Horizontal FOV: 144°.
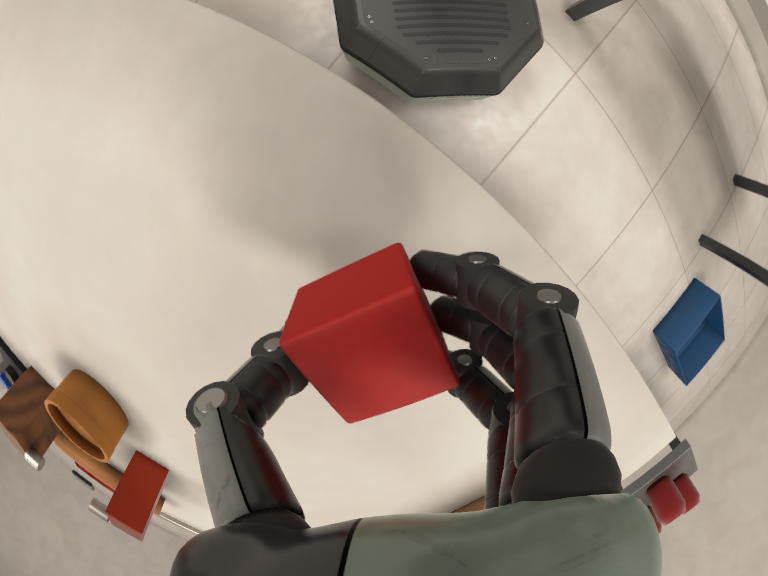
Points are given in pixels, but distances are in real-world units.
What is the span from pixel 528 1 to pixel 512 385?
0.86 m

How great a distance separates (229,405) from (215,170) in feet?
0.46

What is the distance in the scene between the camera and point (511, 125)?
815 millimetres

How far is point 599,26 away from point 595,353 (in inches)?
48.21

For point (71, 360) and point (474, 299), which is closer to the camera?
point (474, 299)

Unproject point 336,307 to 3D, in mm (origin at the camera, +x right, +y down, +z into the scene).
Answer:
(-15, 6, 99)

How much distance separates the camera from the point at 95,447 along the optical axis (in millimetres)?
241

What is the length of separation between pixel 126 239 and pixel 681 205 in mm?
1782

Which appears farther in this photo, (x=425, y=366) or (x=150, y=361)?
(x=150, y=361)

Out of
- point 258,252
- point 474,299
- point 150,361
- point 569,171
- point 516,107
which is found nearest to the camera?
point 474,299

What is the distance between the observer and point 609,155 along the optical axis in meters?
0.84

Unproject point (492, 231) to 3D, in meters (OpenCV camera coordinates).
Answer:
(0.066, -0.035, 0.176)

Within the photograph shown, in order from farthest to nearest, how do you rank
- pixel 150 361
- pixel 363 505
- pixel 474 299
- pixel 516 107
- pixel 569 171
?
pixel 569 171 > pixel 516 107 > pixel 363 505 > pixel 150 361 > pixel 474 299

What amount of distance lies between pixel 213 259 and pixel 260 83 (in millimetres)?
115

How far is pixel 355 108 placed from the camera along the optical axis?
143 mm

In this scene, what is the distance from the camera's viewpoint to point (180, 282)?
18.7 cm

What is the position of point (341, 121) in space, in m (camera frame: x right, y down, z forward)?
(-0.023, -0.090, 0.147)

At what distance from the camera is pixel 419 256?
0.12 meters

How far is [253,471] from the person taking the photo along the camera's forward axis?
61 millimetres

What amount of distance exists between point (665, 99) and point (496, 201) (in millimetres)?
1426

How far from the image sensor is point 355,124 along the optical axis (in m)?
0.15

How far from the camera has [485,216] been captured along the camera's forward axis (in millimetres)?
172

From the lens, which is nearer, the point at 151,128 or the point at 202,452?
the point at 202,452
